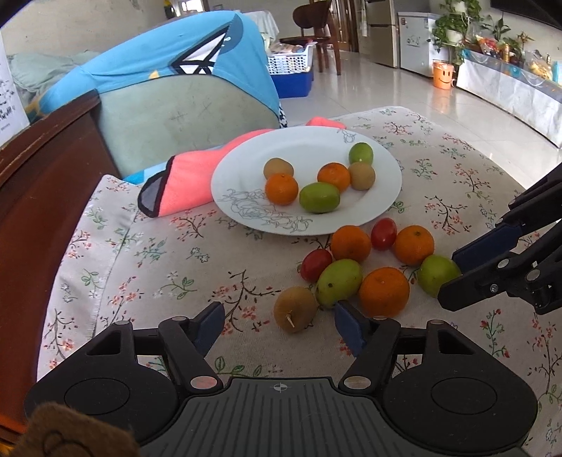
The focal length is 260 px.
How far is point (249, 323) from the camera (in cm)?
17.4
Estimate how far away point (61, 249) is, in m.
0.219
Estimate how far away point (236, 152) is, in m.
0.309
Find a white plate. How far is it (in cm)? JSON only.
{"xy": [239, 181], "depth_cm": 27.6}
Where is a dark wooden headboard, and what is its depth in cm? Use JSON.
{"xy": [69, 172], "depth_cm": 25.1}
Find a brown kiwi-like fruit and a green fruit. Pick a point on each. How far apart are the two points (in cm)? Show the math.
Brown kiwi-like fruit: at (295, 308), depth ≈ 15.5 cm
Green fruit: at (340, 281), depth ≈ 16.2 cm
Offset in the image plane ≈ 3.2 cm
Depth offset = 16.2 − 15.5 = 0.7 cm
Total distance = √(offset in the image plane² + depth offset²) = √(3.2² + 0.7²) = 3.3 cm
